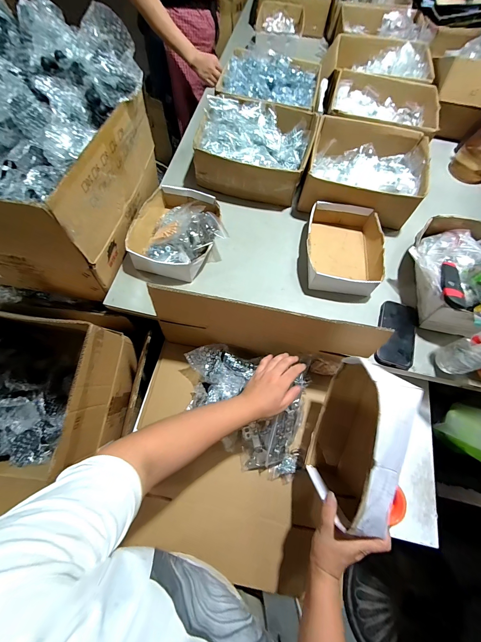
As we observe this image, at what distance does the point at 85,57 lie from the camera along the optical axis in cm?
56.2

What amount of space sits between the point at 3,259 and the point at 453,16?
179.1 cm

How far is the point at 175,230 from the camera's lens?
0.682 metres

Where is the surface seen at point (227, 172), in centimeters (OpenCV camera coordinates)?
(-3.7, -41.0, 74.6)

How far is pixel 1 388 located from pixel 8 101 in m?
0.642

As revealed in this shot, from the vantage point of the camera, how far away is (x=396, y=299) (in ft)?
2.273

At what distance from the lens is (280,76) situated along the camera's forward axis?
0.894 m

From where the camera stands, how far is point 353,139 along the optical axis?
2.683 ft

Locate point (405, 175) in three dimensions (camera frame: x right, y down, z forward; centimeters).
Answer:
(44.6, -39.3, 73.2)

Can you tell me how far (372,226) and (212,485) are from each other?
29.75 inches

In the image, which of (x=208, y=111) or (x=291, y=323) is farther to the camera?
(x=208, y=111)

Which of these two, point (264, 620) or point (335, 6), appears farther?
point (335, 6)

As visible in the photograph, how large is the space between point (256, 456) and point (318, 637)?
0.274m

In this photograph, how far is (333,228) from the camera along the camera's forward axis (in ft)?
2.547

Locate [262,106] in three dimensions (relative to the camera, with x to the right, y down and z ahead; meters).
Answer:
(0.065, -0.638, 0.806)

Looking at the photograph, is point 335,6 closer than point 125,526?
No

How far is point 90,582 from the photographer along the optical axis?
204mm

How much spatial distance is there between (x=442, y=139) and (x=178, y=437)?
126.9 centimetres

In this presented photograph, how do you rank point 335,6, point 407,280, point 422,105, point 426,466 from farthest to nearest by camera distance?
point 335,6
point 422,105
point 407,280
point 426,466

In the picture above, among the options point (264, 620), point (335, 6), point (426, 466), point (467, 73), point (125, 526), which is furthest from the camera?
point (335, 6)

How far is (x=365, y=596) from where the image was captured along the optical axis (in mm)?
1029

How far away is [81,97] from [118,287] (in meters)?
0.418

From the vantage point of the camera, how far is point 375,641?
98.6 cm
